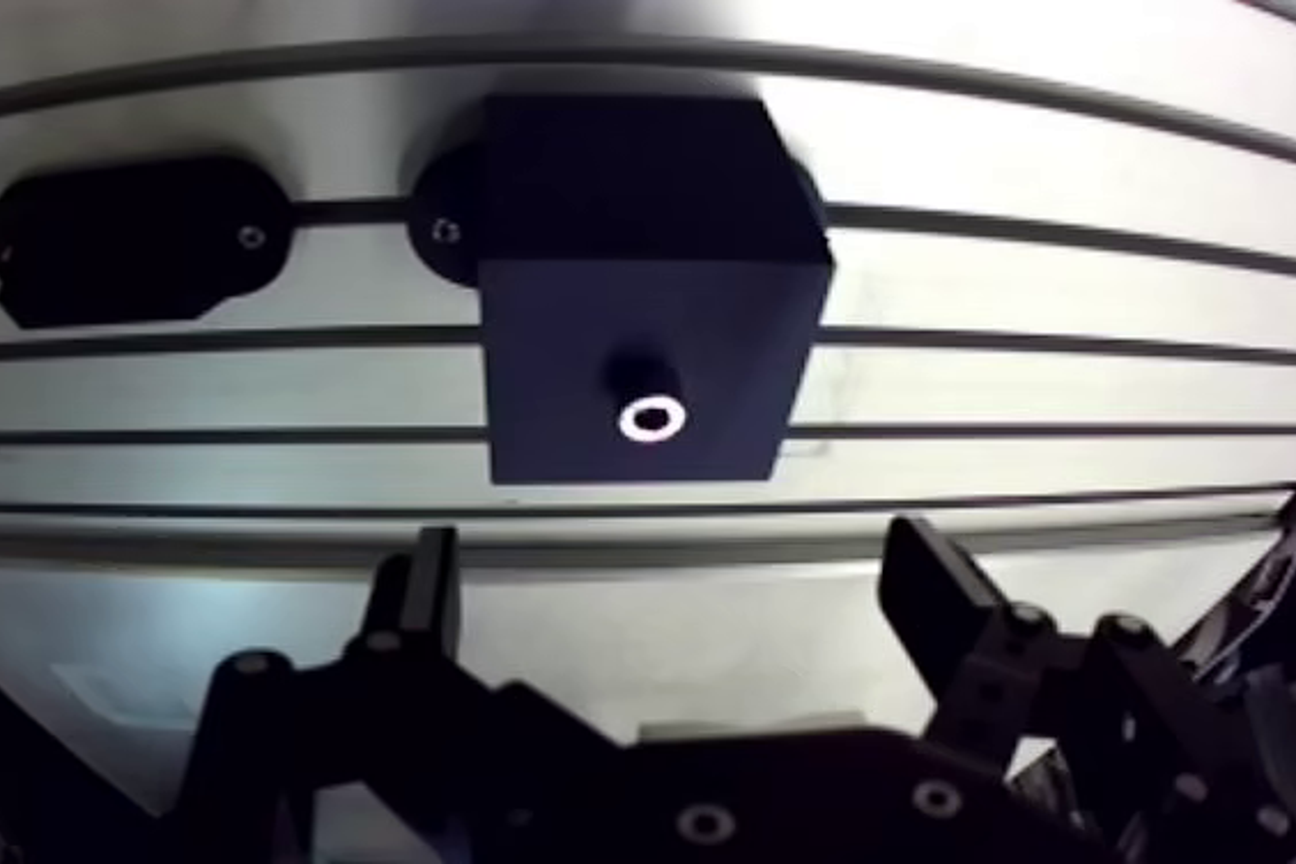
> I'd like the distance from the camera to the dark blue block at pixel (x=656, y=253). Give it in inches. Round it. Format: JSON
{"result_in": 7}
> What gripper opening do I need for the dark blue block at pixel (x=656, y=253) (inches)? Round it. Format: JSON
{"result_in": 3}
